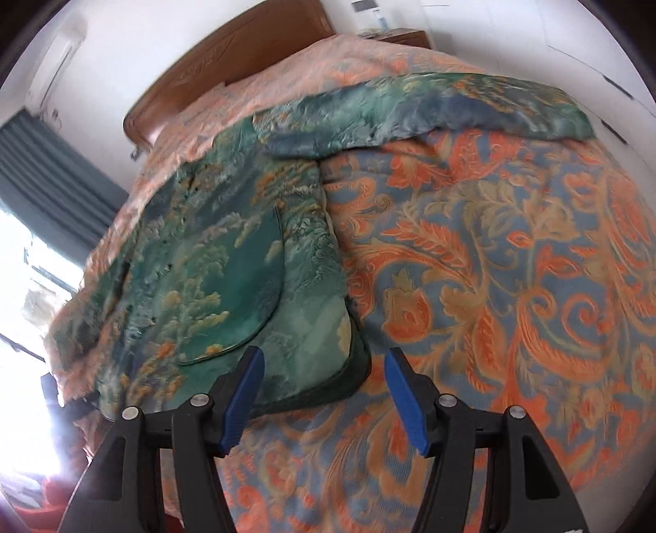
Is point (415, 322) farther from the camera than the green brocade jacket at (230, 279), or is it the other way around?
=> The green brocade jacket at (230, 279).
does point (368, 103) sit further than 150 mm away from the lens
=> Yes.
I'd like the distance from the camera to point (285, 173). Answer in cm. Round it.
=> 29 cm.
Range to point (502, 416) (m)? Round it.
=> 0.06 m.
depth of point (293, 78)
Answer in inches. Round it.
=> 27 in.
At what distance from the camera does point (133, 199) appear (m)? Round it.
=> 1.12 m.
